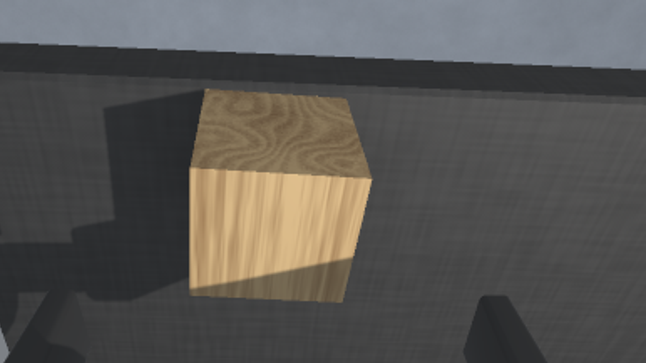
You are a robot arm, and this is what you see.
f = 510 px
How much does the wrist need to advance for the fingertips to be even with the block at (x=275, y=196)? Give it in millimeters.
21 mm ahead.
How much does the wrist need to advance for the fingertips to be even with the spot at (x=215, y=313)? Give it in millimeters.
70 mm ahead.
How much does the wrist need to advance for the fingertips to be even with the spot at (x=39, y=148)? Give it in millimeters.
66 mm ahead.
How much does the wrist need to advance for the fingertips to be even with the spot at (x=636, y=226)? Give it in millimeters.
75 mm ahead.
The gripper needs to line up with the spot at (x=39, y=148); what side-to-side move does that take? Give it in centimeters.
8.5 cm left to line up with the spot at (x=39, y=148).
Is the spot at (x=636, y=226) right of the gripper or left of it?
From what I can see, right.
